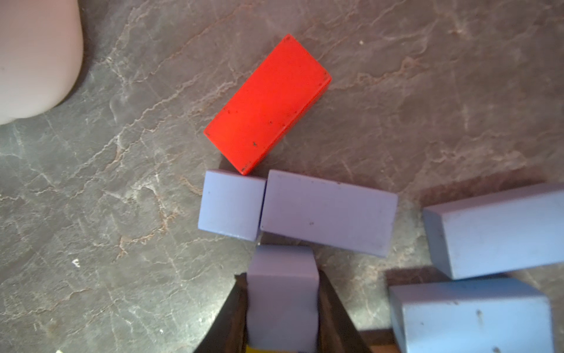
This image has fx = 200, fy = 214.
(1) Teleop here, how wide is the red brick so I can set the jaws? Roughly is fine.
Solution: Looks like 3 centimetres.
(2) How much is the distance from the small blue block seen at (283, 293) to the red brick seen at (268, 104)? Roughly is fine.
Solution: 8 centimetres
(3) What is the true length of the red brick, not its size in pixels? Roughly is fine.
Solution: Estimated 6 centimetres.
